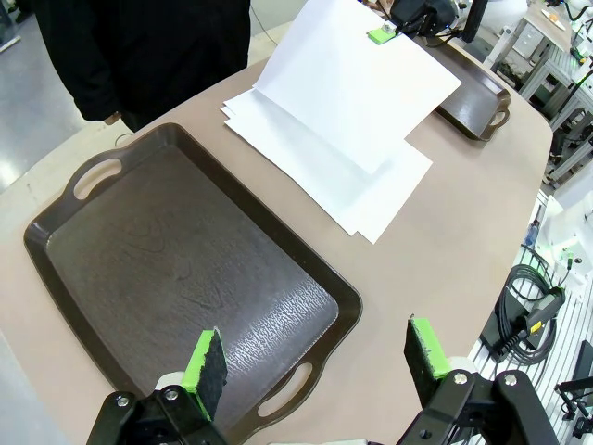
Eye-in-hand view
Which is further into the scene, pixel x=142, y=404 or pixel x=467, y=180?
pixel x=467, y=180
Which is further into the scene, pixel x=366, y=273 or pixel x=145, y=308?
pixel x=366, y=273
Which is further into the scene, pixel x=145, y=205 or pixel x=55, y=114?
pixel x=55, y=114
Range to pixel x=332, y=90?
0.466 m
